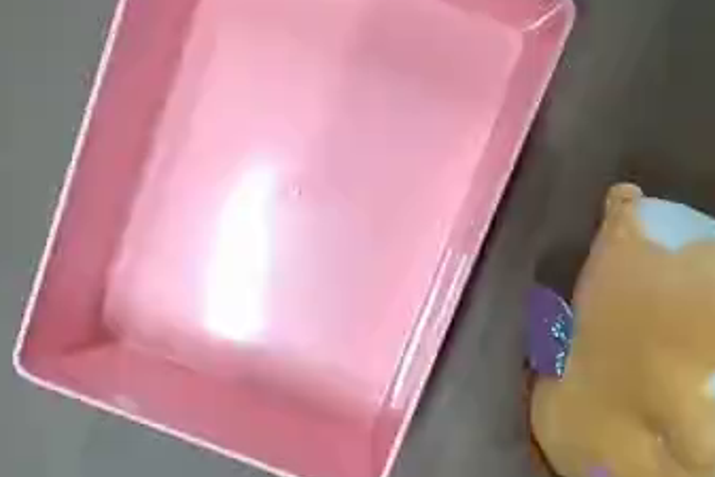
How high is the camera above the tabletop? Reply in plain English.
The camera is at 57.1 centimetres.
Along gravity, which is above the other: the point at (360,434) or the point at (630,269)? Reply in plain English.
The point at (630,269) is higher.
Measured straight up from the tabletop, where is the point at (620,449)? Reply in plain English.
It's 9.4 centimetres up.
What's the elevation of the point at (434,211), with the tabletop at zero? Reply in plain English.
It's 0.0 centimetres up.
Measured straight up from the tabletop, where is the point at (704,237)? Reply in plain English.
It's 9.7 centimetres up.
